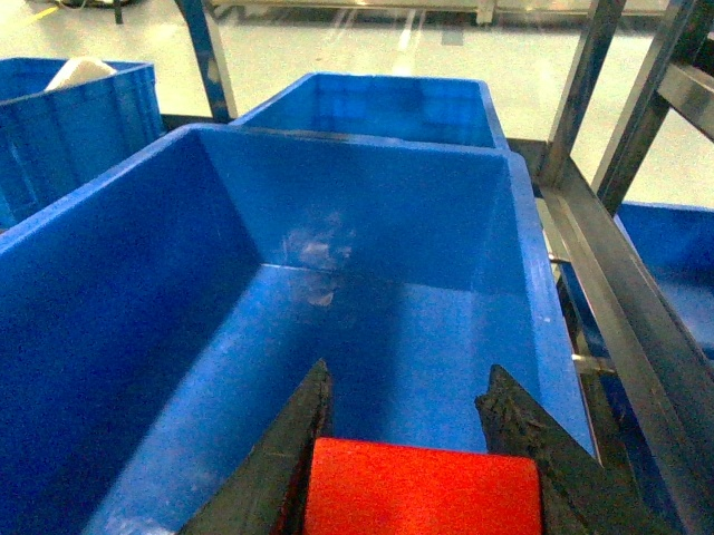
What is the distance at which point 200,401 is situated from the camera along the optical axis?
0.40 metres

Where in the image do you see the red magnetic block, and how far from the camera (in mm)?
[422,490], 64 mm

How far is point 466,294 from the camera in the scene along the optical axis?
1.716 feet

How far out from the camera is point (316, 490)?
0.252 ft

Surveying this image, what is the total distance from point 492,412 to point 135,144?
36.96 inches

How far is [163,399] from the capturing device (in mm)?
396

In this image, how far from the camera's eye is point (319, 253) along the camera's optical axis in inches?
21.19

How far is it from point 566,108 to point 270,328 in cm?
65.9

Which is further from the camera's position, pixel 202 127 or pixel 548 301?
pixel 202 127

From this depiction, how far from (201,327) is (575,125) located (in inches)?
28.44

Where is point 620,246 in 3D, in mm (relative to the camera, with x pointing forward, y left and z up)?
(581, -332, 38)

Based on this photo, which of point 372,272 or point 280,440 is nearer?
point 280,440

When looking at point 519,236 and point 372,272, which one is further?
point 372,272

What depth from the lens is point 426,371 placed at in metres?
0.43

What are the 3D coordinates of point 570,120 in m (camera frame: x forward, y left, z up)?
(0.807, -0.370, 0.281)

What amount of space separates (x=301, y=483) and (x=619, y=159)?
89.1cm

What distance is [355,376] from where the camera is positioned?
16.74 inches

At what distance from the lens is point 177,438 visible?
0.37 metres
